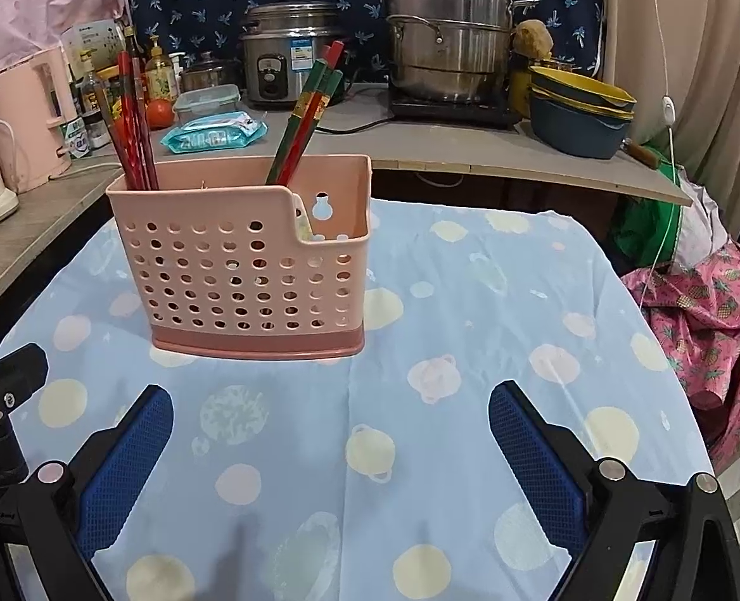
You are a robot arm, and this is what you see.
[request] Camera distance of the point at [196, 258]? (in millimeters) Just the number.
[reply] 247
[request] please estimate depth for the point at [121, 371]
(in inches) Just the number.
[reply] 11.0
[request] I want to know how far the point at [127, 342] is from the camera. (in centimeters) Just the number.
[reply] 30.2
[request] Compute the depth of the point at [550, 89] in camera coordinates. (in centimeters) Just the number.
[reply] 60.5
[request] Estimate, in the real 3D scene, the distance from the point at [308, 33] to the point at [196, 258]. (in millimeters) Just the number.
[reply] 714
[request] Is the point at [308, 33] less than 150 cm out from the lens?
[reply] Yep.
